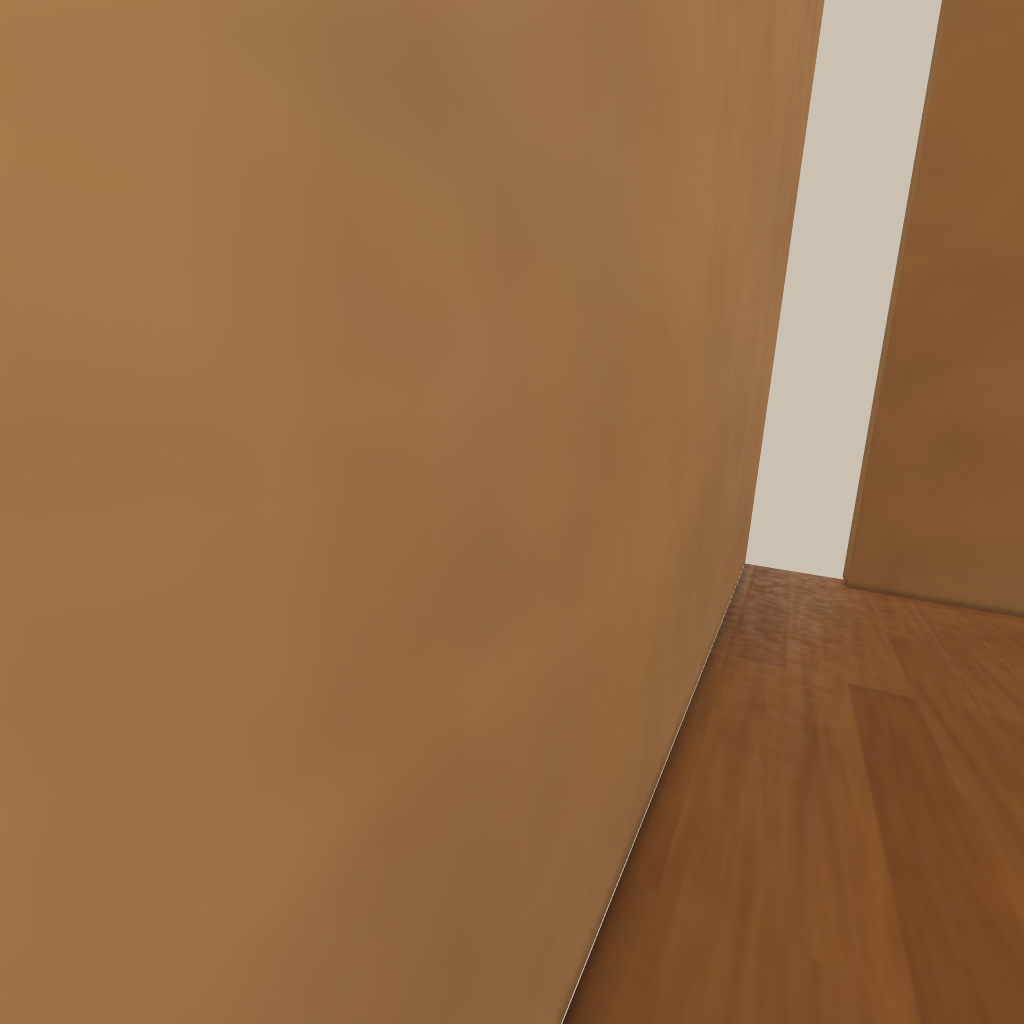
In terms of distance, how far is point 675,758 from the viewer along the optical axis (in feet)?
3.324

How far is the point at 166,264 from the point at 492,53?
0.179 meters

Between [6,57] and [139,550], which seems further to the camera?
[139,550]

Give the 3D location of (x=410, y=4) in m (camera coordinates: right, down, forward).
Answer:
(-0.033, -0.165, 0.179)

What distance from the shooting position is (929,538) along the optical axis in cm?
212.3

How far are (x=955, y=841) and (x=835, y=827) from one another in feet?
0.586

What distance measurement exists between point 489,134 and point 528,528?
19.0 cm

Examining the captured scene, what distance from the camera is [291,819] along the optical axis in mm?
180

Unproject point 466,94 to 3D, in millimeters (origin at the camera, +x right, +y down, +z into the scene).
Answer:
(-18, -161, 211)

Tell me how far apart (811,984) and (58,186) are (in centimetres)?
88.1

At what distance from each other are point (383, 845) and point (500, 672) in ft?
0.345

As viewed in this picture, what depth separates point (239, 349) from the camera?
14.1 cm

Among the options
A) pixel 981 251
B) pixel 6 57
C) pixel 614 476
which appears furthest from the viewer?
pixel 981 251

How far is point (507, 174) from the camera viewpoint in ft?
0.805

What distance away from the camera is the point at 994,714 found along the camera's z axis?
1.264 metres

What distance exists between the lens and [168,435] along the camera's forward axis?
128 millimetres

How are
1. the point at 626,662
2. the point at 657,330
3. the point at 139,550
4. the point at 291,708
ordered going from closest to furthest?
the point at 139,550 → the point at 291,708 → the point at 657,330 → the point at 626,662

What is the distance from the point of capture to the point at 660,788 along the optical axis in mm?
926

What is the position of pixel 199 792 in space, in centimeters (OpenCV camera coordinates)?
(-8.4, 7.6, 14.8)

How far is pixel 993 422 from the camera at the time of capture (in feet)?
6.546

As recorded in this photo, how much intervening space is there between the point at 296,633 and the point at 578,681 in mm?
317

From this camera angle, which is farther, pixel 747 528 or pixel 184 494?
pixel 747 528

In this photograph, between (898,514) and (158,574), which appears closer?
(158,574)
